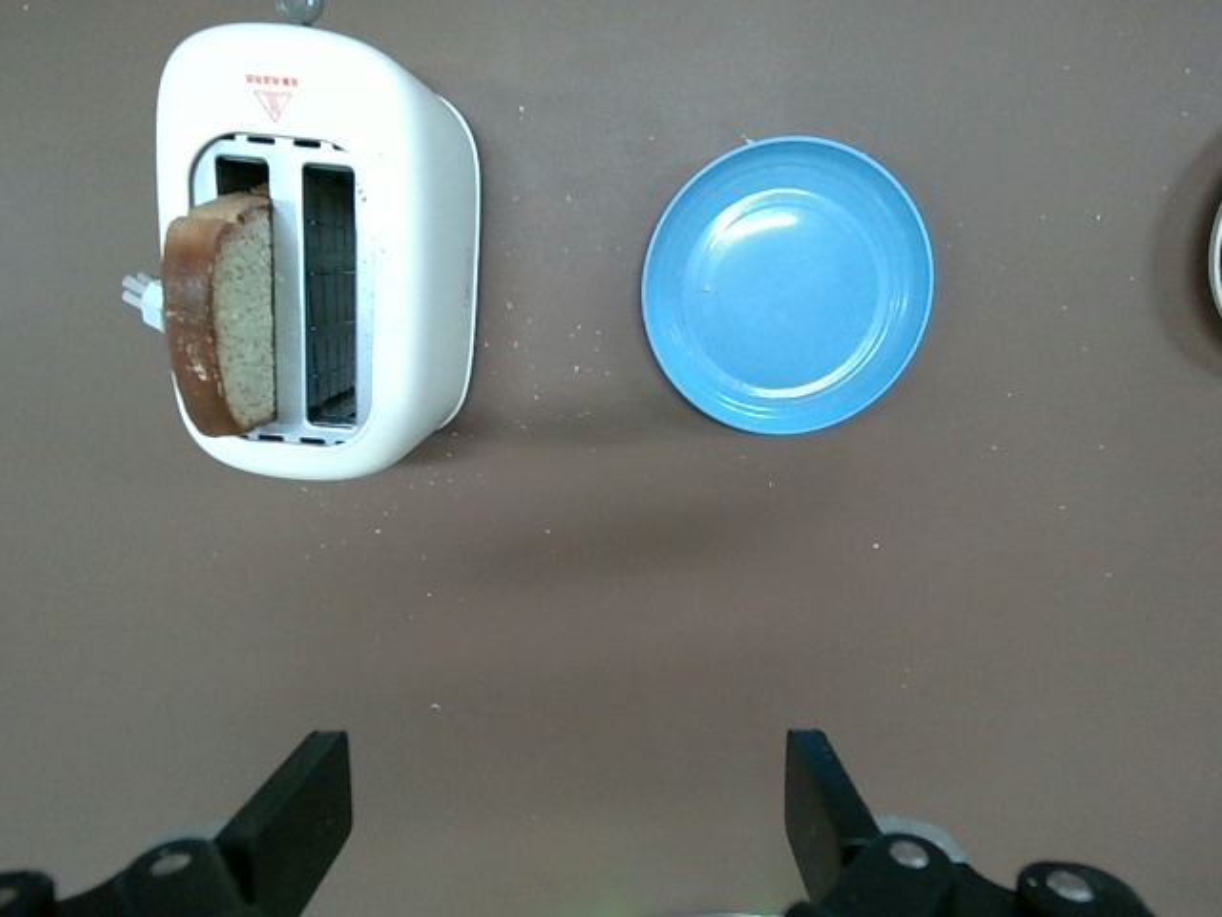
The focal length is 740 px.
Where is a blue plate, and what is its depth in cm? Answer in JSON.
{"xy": [787, 287], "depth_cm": 51.9}
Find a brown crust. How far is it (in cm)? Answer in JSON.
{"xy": [197, 237], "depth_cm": 30.5}
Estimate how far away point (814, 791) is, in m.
0.125
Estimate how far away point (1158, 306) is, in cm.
53.1
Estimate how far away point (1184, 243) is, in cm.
51.9
